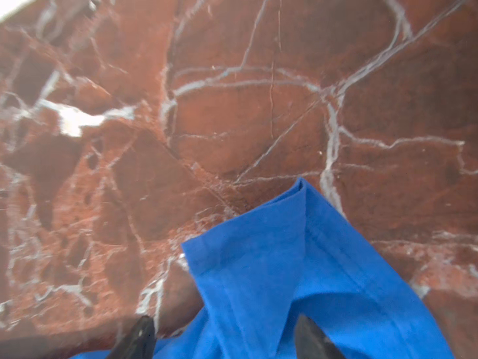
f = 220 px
Left or right of the claw is the cloth @ (312, 282)?
(a) right
(b) left
a

Ignoring left-right and up-down, how far ahead of the fingers along the gripper's pointing direction is the cloth @ (312, 282)?
(a) 16.8 cm
(b) 9.1 cm
(c) 2.6 cm
(d) 4.9 cm
c

